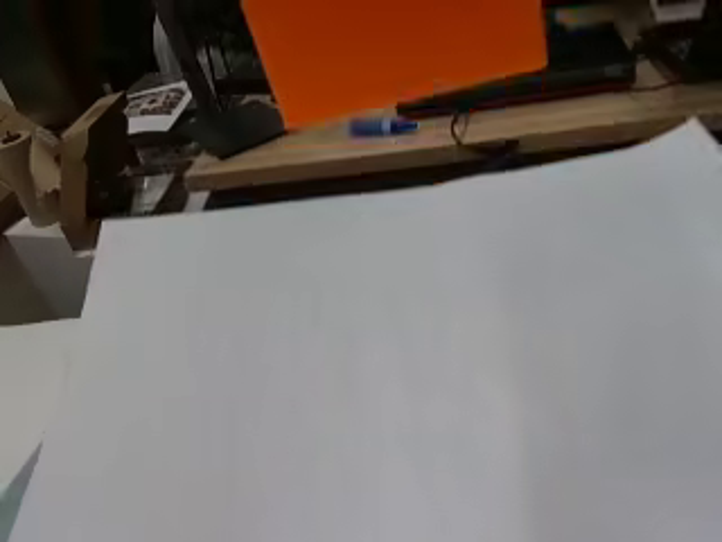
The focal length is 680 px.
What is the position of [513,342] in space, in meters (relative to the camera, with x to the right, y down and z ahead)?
(0.050, 0.024, 0.231)

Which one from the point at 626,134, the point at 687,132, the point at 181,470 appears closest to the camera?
the point at 181,470

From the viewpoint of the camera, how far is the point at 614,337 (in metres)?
0.22

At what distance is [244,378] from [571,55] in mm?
1016

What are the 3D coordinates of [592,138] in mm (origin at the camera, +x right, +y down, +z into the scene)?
(323, -187, 976)

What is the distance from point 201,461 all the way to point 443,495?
0.08 meters

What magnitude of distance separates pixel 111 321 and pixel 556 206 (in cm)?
19.1

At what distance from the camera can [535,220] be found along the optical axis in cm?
28.8

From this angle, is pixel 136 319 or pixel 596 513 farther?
pixel 136 319

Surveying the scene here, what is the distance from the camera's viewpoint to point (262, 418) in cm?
22.4

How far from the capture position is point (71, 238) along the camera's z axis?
139.8 cm

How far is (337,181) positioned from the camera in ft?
3.60

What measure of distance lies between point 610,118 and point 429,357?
2.767 feet

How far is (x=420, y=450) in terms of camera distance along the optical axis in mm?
202

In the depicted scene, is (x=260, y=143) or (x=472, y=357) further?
(x=260, y=143)

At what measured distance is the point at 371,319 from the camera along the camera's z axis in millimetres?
255

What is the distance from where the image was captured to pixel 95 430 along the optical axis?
0.23 m

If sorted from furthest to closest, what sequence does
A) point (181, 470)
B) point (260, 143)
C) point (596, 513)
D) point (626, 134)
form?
point (260, 143) > point (626, 134) > point (181, 470) > point (596, 513)

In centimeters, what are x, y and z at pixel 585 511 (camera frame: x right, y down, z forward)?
(5.6, 6.1, 17.6)

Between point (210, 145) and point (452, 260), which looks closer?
point (452, 260)

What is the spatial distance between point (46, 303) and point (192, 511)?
63.31 inches

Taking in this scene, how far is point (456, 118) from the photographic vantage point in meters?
1.07

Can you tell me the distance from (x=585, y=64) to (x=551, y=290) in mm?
917
